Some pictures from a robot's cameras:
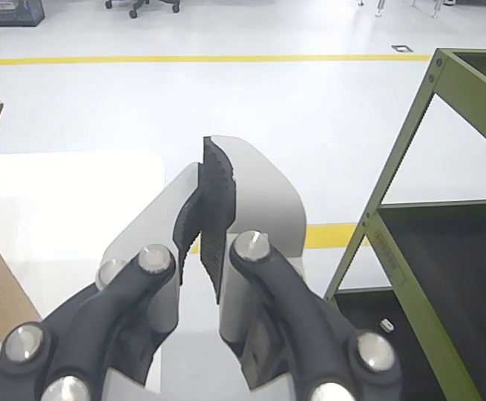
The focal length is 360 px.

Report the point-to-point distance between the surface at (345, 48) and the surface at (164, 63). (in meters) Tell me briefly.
1.26 meters or so.
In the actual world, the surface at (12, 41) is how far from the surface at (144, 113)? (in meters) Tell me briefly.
Around 1.39 meters, point to point.
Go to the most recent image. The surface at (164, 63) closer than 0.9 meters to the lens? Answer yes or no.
No.
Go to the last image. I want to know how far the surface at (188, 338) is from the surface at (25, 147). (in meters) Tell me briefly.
Somewhere around 1.14 meters.
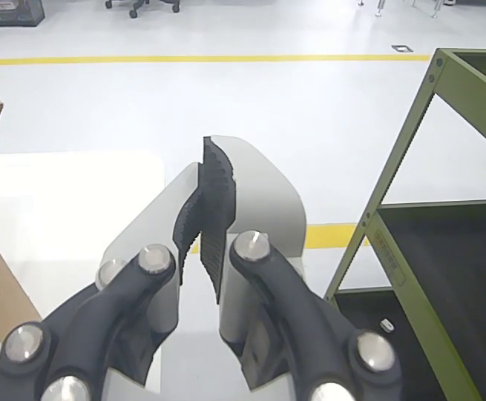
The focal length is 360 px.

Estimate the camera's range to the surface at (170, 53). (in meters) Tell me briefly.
I'd estimate 2.21 meters.
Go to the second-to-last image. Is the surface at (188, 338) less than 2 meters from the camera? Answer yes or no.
Yes.
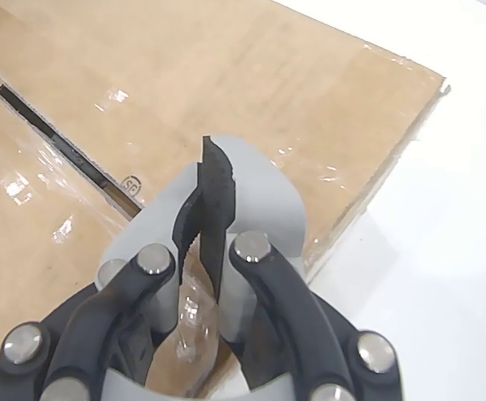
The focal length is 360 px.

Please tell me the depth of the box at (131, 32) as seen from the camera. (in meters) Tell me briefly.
Around 0.17 meters.
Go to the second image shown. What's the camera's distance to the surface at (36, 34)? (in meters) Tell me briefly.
It's 2.33 meters away.
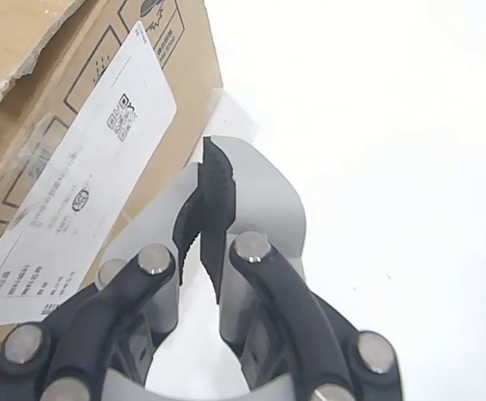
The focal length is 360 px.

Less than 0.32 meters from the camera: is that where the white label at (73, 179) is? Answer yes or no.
Yes.
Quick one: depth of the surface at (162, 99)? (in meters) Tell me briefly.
Its depth is about 0.18 meters.
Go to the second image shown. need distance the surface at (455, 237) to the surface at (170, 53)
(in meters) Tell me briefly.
About 2.00 meters apart.
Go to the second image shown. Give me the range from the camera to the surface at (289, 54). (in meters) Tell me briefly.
I'd estimate 2.31 meters.
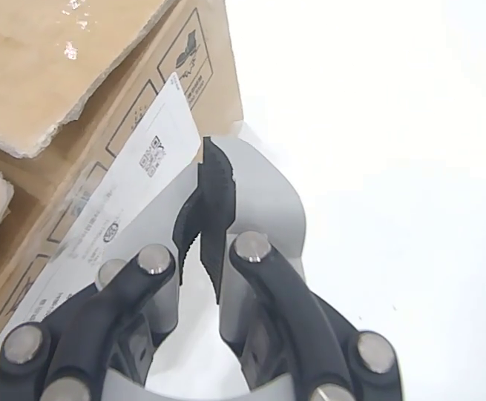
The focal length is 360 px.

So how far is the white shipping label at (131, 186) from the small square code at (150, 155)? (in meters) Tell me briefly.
approx 0.02 meters
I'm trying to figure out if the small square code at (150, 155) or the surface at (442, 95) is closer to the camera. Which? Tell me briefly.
I'd say the small square code at (150, 155).
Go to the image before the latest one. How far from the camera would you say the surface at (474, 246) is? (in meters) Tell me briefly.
The surface at (474, 246) sits about 0.24 meters away.
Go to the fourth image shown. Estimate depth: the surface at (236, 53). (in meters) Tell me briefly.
I'd say 0.28 meters.
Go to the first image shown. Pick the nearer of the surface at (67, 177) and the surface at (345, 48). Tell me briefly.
The surface at (67, 177).
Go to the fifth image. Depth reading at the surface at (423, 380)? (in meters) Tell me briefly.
Close to 0.24 meters.
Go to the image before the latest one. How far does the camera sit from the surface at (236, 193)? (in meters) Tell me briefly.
Around 0.09 meters.
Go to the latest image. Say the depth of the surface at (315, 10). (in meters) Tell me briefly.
Approximately 0.31 meters.
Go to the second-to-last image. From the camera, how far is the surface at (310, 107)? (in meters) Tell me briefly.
Looks like 0.27 meters.
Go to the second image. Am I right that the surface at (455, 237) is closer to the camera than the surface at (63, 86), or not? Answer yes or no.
Yes.
